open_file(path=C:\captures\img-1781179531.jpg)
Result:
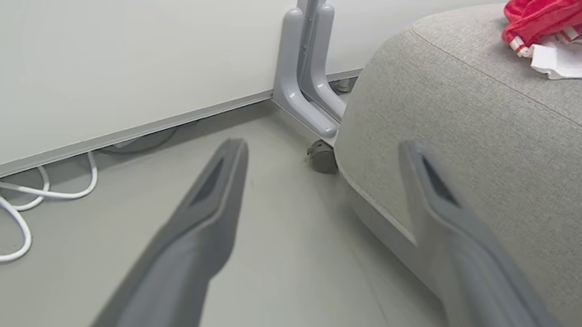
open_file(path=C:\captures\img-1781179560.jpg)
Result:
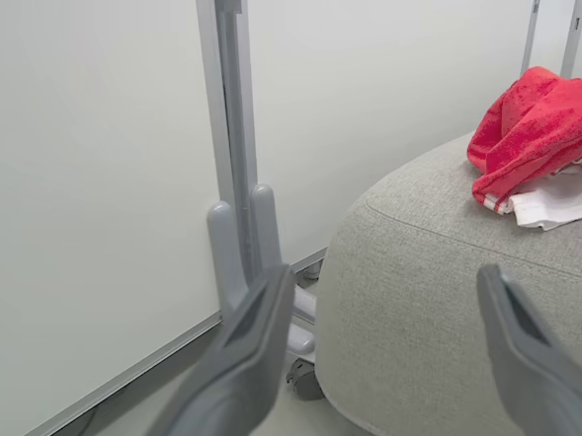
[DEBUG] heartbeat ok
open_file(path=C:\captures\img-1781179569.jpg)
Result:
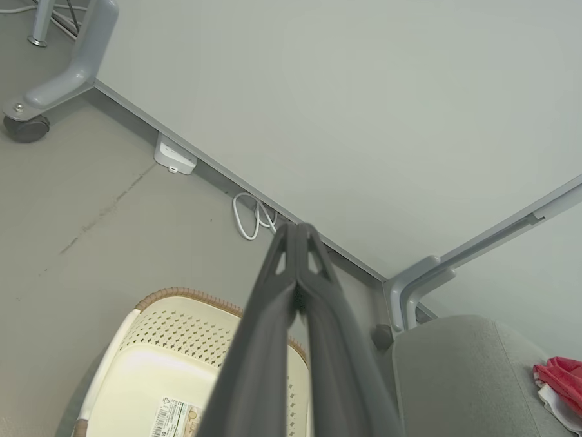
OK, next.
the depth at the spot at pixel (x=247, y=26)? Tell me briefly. Maybe 567 mm.
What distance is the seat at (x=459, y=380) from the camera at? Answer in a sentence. The camera is 549 mm from the seat at (x=459, y=380).
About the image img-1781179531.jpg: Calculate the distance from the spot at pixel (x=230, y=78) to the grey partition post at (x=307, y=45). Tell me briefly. About 177 mm, straight-line.
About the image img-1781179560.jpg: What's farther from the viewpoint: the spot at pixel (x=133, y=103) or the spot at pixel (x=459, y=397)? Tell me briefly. Probably the spot at pixel (x=133, y=103).
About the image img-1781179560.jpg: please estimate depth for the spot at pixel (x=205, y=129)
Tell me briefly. Depth: 639 mm.
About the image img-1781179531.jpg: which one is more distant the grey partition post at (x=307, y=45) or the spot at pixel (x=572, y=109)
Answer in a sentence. That's the grey partition post at (x=307, y=45).
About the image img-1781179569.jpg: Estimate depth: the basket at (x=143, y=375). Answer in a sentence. It's 475 mm away.
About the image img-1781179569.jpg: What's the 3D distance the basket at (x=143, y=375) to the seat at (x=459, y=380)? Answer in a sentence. They're about 527 mm apart.
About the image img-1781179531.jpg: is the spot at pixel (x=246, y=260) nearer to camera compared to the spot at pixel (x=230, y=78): yes
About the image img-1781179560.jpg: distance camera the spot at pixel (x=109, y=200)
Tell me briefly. Approximately 566 mm.
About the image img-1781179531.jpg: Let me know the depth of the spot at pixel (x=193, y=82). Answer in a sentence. It's 654 mm away.
